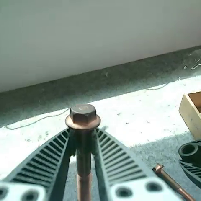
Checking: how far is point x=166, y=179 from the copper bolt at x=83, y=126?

24.8 centimetres

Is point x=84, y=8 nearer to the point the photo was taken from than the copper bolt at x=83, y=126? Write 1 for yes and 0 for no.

0

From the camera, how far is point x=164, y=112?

40.7 centimetres

